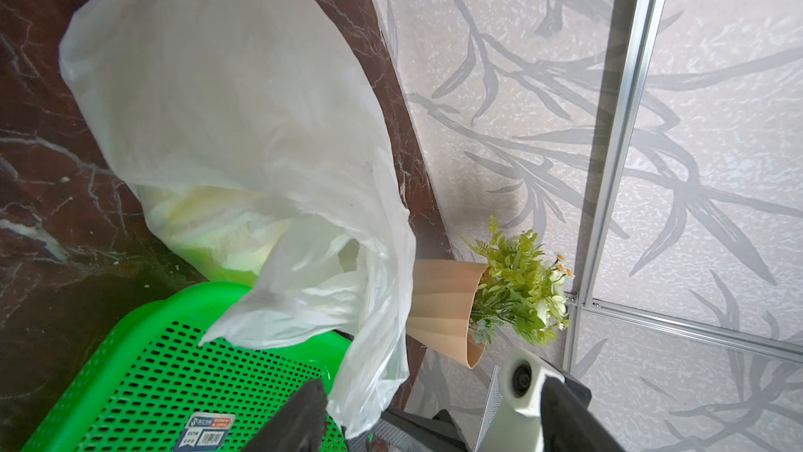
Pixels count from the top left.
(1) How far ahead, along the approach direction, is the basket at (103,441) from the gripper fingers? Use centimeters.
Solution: 8.6 centimetres
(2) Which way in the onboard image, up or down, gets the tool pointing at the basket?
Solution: down
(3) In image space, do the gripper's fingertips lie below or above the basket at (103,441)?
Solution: above
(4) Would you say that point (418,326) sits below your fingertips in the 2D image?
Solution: no
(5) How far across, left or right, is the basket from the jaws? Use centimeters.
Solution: 27.5 centimetres to the left
